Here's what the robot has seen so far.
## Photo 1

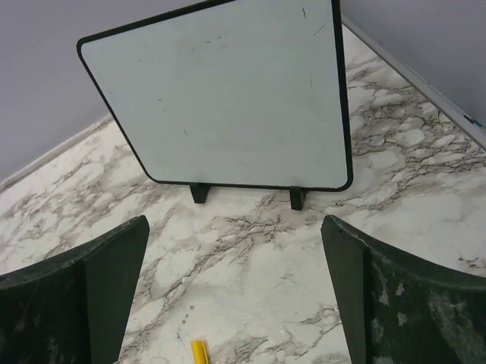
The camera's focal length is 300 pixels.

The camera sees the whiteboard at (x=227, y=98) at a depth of thirty-one centimetres.
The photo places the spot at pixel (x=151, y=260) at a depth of forty-two centimetres.
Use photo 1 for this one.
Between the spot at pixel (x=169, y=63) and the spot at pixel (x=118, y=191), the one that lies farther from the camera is the spot at pixel (x=118, y=191).
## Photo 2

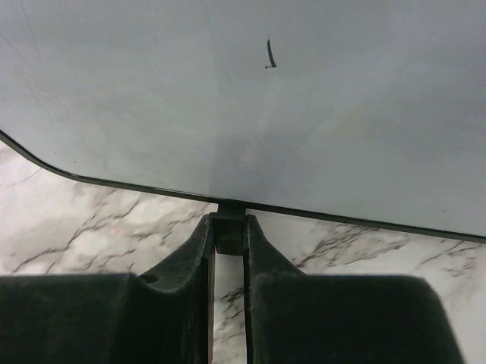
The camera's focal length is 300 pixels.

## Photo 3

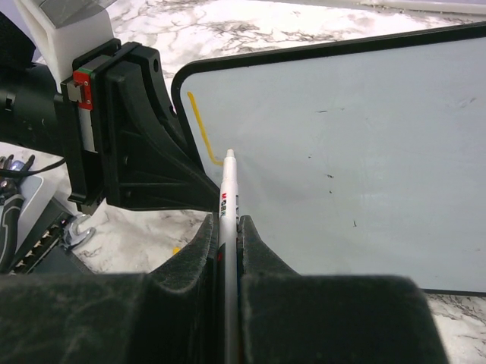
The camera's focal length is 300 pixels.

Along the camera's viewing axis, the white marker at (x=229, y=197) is fifteen centimetres out.
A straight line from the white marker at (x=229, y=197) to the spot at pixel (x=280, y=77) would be seven centimetres long.
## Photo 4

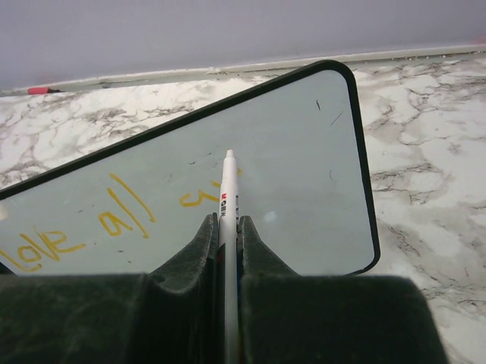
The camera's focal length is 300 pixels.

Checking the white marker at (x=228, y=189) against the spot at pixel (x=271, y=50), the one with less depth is the white marker at (x=228, y=189).
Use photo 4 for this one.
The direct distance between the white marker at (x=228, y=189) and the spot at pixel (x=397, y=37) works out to forty-six centimetres.
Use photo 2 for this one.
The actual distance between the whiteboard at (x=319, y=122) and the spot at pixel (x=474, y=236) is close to ten centimetres.
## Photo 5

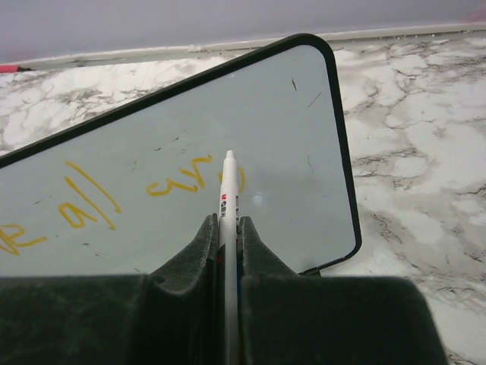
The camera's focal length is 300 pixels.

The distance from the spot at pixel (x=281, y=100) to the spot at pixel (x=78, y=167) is thirteen centimetres.
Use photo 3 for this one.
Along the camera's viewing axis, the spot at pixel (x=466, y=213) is nineteen centimetres out.
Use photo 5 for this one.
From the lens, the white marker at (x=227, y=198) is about sixteen centimetres away.
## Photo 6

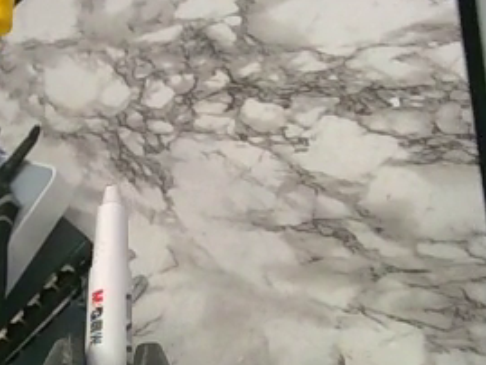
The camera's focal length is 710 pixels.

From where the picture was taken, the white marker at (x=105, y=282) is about fifteen centimetres away.
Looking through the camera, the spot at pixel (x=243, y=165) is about forty-five centimetres away.
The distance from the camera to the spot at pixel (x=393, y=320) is thirty-four centimetres.
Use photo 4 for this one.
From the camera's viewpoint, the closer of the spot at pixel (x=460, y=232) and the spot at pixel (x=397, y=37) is the spot at pixel (x=460, y=232).
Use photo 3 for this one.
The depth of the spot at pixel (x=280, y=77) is fifteen centimetres.
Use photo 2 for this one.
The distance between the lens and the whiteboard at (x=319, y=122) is eight centimetres.
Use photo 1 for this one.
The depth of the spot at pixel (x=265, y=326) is thirty-two centimetres.
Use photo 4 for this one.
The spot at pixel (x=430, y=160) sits thirty-six centimetres from the camera.
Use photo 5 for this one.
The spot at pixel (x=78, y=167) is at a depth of eighteen centimetres.
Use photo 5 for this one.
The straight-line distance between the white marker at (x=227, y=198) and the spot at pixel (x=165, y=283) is nine centimetres.
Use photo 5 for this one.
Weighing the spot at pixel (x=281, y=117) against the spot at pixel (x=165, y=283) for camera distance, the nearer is the spot at pixel (x=165, y=283).
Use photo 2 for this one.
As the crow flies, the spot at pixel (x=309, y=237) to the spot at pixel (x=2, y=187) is eighteen centimetres.
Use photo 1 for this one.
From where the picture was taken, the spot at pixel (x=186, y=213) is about forty-three centimetres away.
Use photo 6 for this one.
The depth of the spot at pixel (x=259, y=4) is fifty-five centimetres.
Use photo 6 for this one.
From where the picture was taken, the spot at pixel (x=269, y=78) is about forty-nine centimetres away.
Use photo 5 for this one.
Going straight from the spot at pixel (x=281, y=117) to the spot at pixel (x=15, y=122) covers fifty-eight centimetres.
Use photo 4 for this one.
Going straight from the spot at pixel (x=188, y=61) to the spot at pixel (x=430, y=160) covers forty-six centimetres.
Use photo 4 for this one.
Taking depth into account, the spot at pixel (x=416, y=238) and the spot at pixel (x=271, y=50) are thirty-nine centimetres apart.
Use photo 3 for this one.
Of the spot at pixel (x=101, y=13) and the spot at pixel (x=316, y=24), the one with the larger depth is the spot at pixel (x=316, y=24).
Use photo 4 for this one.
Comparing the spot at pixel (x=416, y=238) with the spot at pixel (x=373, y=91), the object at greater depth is the spot at pixel (x=373, y=91).
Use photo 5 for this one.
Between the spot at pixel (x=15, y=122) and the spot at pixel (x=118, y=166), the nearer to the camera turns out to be the spot at pixel (x=118, y=166).
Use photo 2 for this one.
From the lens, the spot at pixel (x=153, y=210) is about sixteen centimetres away.
